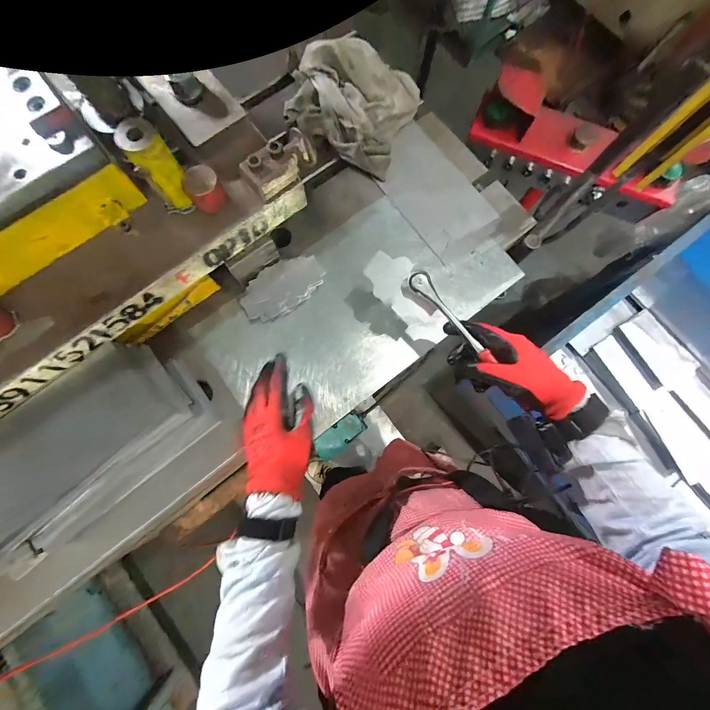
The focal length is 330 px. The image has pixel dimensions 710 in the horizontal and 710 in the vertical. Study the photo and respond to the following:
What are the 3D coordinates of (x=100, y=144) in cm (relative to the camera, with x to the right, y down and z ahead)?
(-30.0, -24.8, 38.7)

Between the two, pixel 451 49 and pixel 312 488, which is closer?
pixel 312 488

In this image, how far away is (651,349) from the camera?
1.193 meters

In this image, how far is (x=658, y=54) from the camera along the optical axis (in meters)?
1.802

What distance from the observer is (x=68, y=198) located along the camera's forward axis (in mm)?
349

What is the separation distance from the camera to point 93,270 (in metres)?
0.407

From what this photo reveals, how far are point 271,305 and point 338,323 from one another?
10.8 centimetres

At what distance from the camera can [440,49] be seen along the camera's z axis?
1914 millimetres

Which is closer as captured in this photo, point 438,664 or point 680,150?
point 438,664

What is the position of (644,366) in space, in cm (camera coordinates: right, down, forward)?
(107.3, 4.2, 121.5)

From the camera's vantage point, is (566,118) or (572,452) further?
(566,118)

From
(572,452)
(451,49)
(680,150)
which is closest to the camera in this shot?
(572,452)

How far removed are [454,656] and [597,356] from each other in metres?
1.355

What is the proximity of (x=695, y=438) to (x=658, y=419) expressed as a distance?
0.423 feet

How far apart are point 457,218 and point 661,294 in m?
1.357

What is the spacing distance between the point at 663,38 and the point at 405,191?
7.994ft

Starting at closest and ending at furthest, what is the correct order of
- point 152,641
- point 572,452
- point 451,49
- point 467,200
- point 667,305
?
point 572,452 < point 467,200 < point 152,641 < point 667,305 < point 451,49

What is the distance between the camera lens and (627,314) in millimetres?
1222

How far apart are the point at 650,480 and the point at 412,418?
3.406ft

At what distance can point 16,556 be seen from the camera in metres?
0.417

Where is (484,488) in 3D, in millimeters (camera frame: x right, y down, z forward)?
(166, 172, 420)

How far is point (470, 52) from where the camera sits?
1.875 m

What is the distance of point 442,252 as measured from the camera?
55.9cm
